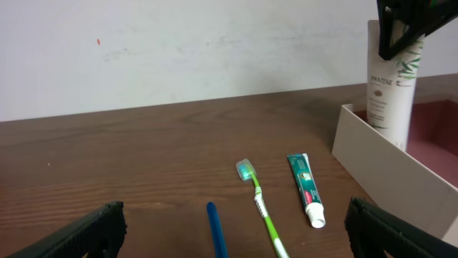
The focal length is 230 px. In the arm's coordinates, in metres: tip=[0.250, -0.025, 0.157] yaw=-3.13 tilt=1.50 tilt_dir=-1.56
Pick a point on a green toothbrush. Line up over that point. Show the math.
Green toothbrush: pixel (245, 169)
Spot straight below the gripper: below the picture
Offset right in the picture ≈ 0.019 m
Offset up in the picture ≈ 0.217 m
Picture right, in the arm's axes = (cos(yaw), sin(yaw)) = (cos(-3.13), sin(-3.13)) = (-1.000, -0.012)
Picture up, in the arm's axes = (-sin(yaw), cos(yaw)) = (0.012, -1.000)
Move = offset right * picture right + offset up * picture up = 0.019 * (-1.000, -0.012) + 0.217 * (0.012, -1.000) = (-0.016, -0.217) m
New position = tip + move = (0.250, -0.025) + (-0.016, -0.217) = (0.234, -0.242) m
Distance to move = sqrt((-0.016)^2 + (-0.217)^2) = 0.218 m
Already lined up (within 0.02 m)? 0.218 >= 0.02, so no
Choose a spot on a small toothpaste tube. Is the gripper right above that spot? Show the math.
Small toothpaste tube: pixel (298, 160)
Spot straight below the gripper: below the picture
Offset right in the picture ≈ 0.102 m
Offset up in the picture ≈ 0.228 m
Picture right, in the arm's axes = (cos(yaw), sin(yaw)) = (cos(-3.13), sin(-3.13)) = (-1.000, -0.012)
Picture up, in the arm's axes = (-sin(yaw), cos(yaw)) = (0.012, -1.000)
Move = offset right * picture right + offset up * picture up = 0.102 * (-1.000, -0.012) + 0.228 * (0.012, -1.000) = (-0.099, -0.229) m
New position = tip + move = (0.250, -0.025) + (-0.099, -0.229) = (0.151, -0.254) m
Distance to move = sqrt((-0.099)^2 + (-0.229)^2) = 0.249 m
Lined up (within 0.02 m)? 0.249 >= 0.02, so no
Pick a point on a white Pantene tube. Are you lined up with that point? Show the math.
White Pantene tube: pixel (391, 74)
Spot straight below the gripper: below the picture
Offset right in the picture ≈ 0.193 m
Offset up in the picture ≈ 0.207 m
Picture right, in the arm's axes = (cos(yaw), sin(yaw)) = (cos(-3.13), sin(-3.13)) = (-1.000, -0.012)
Picture up, in the arm's axes = (-sin(yaw), cos(yaw)) = (0.012, -1.000)
Move = offset right * picture right + offset up * picture up = 0.193 * (-1.000, -0.012) + 0.207 * (0.012, -1.000) = (-0.191, -0.209) m
New position = tip + move = (0.250, -0.025) + (-0.191, -0.209) = (0.059, -0.234) m
Distance to move = sqrt((-0.191)^2 + (-0.209)^2) = 0.283 m
Lined up (within 0.02 m)? 0.283 >= 0.02, so no
